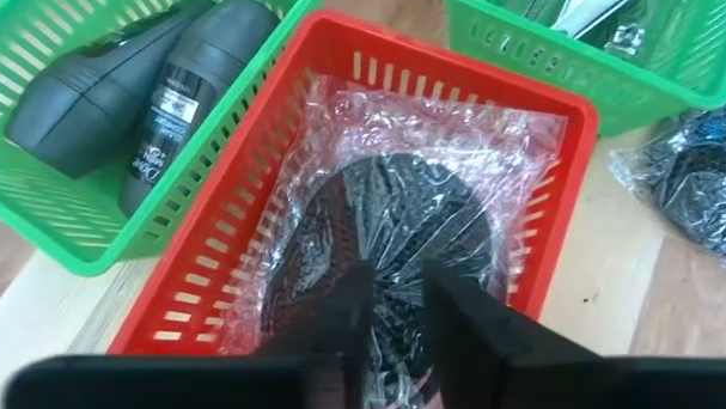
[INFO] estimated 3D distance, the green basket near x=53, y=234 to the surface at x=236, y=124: 2.8 inches
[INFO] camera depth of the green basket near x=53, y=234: 5.1 inches
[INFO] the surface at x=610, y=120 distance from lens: 6.7 inches
